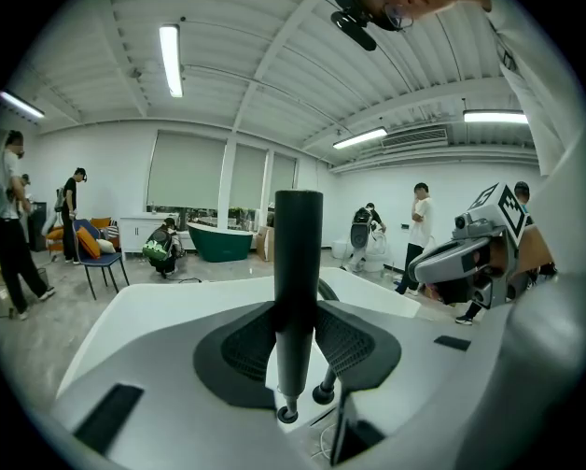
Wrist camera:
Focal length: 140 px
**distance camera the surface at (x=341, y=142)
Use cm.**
around 241.4 cm

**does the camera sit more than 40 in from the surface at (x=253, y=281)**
nope

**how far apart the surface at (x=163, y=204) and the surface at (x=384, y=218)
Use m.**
around 4.773 m

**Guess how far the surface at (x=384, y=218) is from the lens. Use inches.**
around 119.8 in

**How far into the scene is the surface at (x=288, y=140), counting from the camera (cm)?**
around 294.9 cm

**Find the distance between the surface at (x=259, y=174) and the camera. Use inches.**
around 120.8 in

